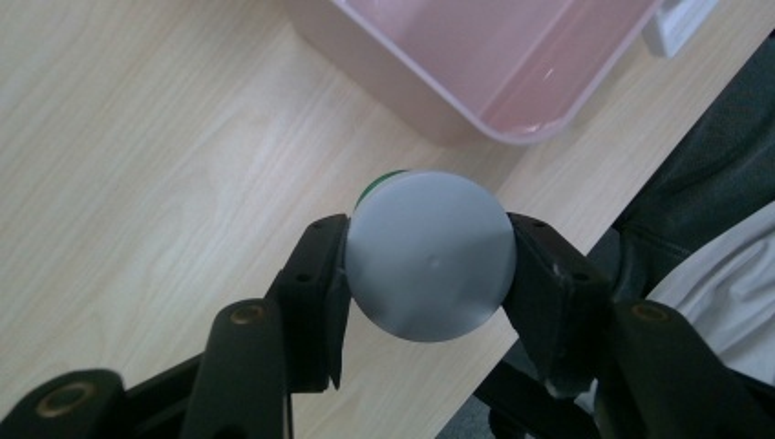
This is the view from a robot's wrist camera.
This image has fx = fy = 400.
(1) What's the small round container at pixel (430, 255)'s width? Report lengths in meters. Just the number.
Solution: 0.039
